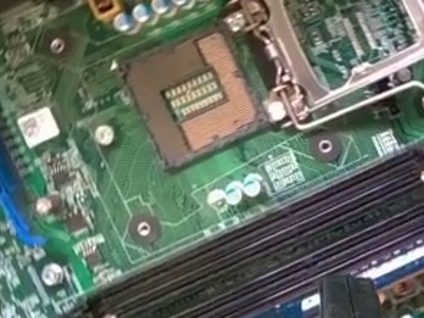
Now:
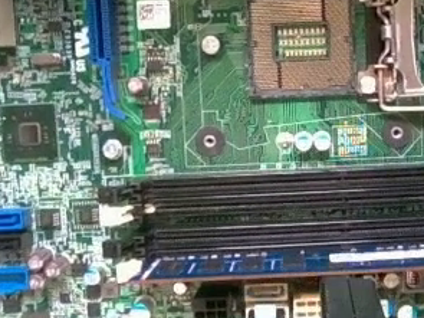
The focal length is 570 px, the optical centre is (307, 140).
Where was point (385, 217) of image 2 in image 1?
[349, 235]
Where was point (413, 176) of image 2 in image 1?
[359, 183]
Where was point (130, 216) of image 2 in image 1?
out of view
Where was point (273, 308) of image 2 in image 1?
out of view
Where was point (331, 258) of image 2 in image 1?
[303, 305]
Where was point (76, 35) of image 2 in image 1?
out of view
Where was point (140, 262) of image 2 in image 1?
out of view
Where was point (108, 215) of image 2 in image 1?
out of view
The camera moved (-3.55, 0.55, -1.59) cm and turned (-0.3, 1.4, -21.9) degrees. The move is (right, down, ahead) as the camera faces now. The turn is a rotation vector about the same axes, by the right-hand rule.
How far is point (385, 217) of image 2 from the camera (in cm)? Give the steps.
Same point in image 1: (349, 235)
Lens distortion: small
Corrected for the turn = (349, 235) rotated by (0.3, -1.4, 21.9) degrees = (298, 238)
Disparity in x = 298 − 385 = -87 px
Pixels from centre = 298 − 307 = -9 px
Depth = (focal length × move right − pixels from centre × move ahead) ÷ disparity = (570 × (-3.55) − (-9) × (-1.59)) ÷ (-87) = (-2023.5 − 14.31) ÷ (-87) = -2037.81 ÷ (-87) = 23.4 cm
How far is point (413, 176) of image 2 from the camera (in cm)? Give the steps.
Same point in image 1: (359, 183)
Lens distortion: small
Corrected for the turn = (359, 183) rotated by (0.3, -1.4, 21.9) degrees = (326, 194)
Disparity in x = 326 − 413 = -87 px
Pixels from centre = 326 − 307 = 19 px
Depth = (focal length × move right − pixels from centre × move ahead) ÷ disparity = (570 × (-3.55) − 19 × (-1.59)) ÷ (-87) = (-2023.5 − (-30.21)) ÷ (-87) = -1993.29 ÷ (-87) = 22.9 cm
